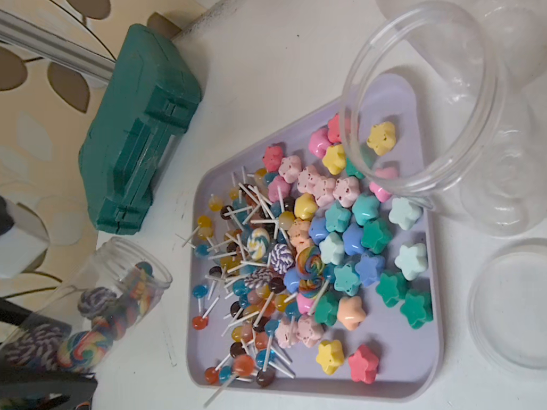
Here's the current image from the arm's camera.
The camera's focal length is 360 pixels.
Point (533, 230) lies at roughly 17.3 cm from the camera.
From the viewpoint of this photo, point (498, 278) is 18.3 cm away.
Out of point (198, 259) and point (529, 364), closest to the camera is point (529, 364).
